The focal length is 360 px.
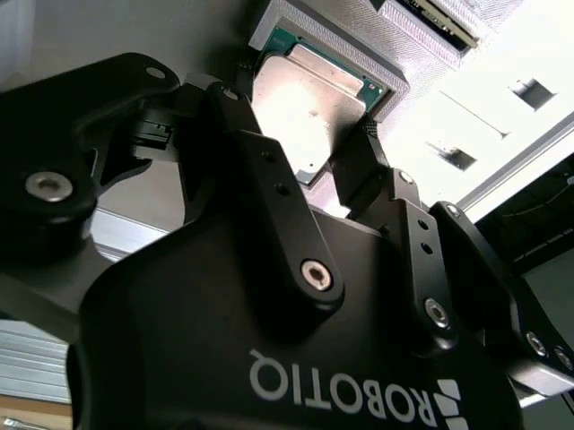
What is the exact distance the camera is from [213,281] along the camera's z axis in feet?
0.23

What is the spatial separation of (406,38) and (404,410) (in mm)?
108

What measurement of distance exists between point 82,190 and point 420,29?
0.09m

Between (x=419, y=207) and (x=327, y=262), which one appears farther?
(x=419, y=207)

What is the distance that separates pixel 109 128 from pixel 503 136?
16.1 cm

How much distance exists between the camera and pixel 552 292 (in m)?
1.17

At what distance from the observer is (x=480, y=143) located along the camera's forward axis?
0.538ft

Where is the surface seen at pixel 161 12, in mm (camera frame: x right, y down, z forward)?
(-44, -72, 126)

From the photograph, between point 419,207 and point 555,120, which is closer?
point 419,207

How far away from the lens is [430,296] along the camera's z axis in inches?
3.32

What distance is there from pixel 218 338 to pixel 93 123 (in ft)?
0.19

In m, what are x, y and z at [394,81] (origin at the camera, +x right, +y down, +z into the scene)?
(0.037, -0.045, 0.120)

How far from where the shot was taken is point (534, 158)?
165 millimetres

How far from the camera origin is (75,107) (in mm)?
81

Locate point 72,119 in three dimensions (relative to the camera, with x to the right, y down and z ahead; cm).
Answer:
(-4.7, -2.1, 7.8)

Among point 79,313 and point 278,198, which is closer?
point 79,313

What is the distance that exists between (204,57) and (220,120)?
0.05 metres

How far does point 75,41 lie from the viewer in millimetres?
133

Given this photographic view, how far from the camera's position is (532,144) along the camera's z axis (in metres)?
0.16

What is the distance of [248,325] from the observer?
66 millimetres

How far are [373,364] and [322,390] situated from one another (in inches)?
0.56

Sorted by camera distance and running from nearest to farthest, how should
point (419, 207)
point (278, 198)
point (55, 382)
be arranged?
point (278, 198), point (419, 207), point (55, 382)

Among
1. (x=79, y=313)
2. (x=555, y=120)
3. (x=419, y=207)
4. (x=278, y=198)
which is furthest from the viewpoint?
(x=555, y=120)
